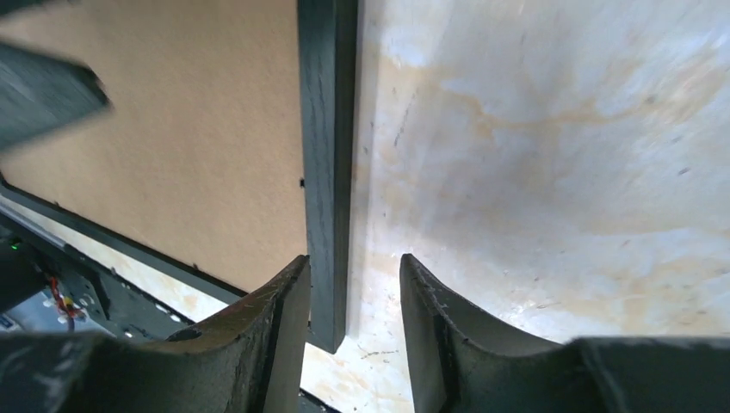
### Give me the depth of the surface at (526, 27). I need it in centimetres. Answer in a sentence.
The camera sees the surface at (526, 27) at a depth of 10.6 centimetres.

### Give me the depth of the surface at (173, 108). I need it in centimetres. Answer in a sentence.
The camera sees the surface at (173, 108) at a depth of 18.1 centimetres.

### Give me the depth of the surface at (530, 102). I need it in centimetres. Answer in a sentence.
The camera sees the surface at (530, 102) at a depth of 11.6 centimetres.

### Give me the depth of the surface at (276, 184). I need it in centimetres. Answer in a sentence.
The camera sees the surface at (276, 184) at a depth of 17.3 centimetres.

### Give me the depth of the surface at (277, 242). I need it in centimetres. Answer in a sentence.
The camera sees the surface at (277, 242) at a depth of 19.4 centimetres.

